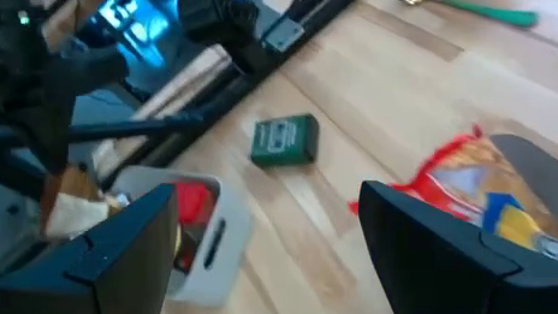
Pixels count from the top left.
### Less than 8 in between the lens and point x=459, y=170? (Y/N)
N

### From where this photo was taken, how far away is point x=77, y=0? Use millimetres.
1322

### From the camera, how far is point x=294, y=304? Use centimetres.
41.6

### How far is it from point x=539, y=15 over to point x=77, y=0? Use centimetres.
140.1

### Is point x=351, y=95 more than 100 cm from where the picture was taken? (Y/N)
N

